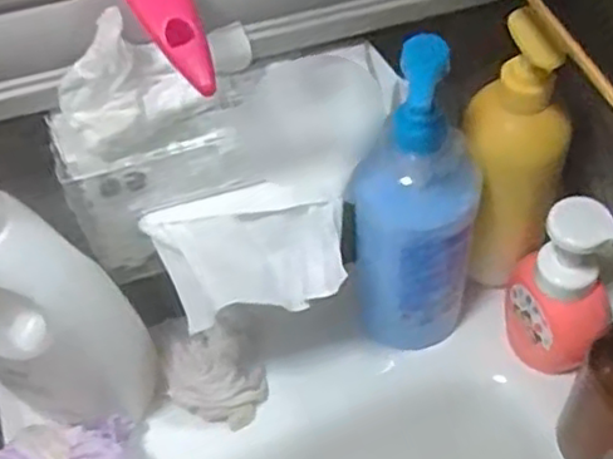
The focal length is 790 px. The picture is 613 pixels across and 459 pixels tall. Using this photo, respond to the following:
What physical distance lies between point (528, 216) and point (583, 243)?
0.234ft

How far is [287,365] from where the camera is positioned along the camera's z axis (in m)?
0.629

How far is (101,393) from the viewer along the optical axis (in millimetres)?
555

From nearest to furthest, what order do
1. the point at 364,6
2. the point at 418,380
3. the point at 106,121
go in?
1. the point at 106,121
2. the point at 364,6
3. the point at 418,380

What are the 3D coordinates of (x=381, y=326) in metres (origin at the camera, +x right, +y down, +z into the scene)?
(0.059, 0.076, 0.613)

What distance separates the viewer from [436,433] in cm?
60.0

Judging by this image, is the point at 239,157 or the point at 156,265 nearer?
the point at 239,157

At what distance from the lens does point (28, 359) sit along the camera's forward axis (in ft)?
1.722

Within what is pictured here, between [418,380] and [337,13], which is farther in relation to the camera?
[418,380]

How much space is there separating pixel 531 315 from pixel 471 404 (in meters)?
0.087

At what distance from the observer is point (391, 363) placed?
2.062 feet

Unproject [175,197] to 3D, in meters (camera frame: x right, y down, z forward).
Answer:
(-0.083, -0.019, 0.527)

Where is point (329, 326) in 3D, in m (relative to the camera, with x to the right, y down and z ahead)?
(0.019, 0.078, 0.628)

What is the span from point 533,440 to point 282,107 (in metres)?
0.309

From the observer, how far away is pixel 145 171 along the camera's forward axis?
1.658ft

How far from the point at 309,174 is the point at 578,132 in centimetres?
21.8

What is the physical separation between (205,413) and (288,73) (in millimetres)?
259

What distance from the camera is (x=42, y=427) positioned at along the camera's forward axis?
601mm

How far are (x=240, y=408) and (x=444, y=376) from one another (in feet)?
0.534

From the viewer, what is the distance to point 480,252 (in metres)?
0.602

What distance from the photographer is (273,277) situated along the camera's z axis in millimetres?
525

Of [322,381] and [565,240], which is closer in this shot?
[565,240]

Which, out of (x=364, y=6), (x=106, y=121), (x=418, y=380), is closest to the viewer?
(x=106, y=121)
